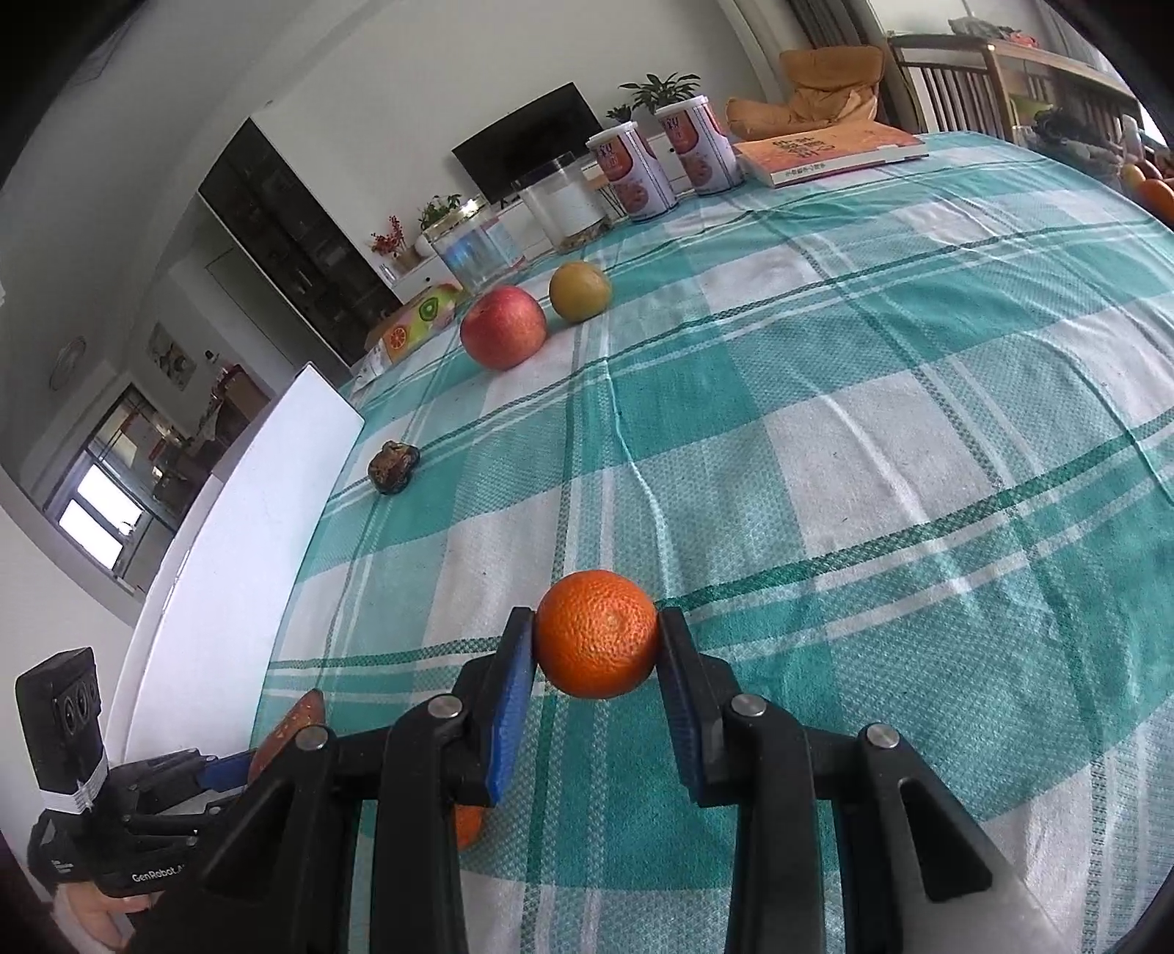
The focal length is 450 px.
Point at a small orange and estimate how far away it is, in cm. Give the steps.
Position in the image: (596, 621)
Endpoints: (596, 569), (596, 698)
Apparent size = 698 - 569 = 129 px
Real size: about 3.4 cm
Depth = focal length * real size / apparent size = 450 * 3.4 / 129 = 11.9 cm
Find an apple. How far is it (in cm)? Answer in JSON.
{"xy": [503, 329], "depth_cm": 31.0}
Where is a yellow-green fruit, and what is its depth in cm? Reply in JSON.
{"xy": [580, 289], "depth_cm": 31.3}
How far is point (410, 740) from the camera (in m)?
0.067
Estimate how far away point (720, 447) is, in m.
0.189
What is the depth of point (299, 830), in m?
0.043
